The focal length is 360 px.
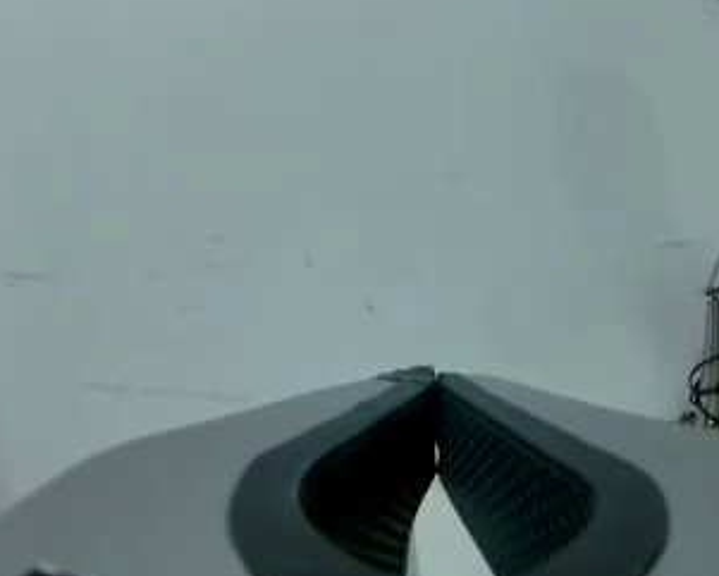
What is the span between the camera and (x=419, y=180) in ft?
1.422

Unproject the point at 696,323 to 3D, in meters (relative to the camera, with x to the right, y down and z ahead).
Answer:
(0.501, 0.083, 0.413)

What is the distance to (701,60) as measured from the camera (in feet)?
1.223

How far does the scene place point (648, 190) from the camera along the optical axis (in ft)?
1.332

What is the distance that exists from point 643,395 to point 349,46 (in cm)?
65.8

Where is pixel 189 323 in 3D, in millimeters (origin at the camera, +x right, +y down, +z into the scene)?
(-220, 51, 473)

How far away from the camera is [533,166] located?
1.375 ft

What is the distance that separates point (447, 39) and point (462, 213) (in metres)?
0.255

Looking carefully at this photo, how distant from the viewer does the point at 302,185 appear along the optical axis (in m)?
0.446

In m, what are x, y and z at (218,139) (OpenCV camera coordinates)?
(-0.194, -0.188, 0.451)

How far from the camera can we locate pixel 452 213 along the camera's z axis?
433 mm

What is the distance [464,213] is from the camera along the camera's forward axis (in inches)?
17.01

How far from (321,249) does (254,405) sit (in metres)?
0.217

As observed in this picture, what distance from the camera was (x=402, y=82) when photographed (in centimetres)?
42.4

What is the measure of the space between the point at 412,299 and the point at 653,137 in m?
0.444

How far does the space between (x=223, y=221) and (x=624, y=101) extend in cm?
60.5

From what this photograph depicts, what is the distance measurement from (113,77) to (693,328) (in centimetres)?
97.0

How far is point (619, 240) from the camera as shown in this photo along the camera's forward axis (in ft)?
1.366
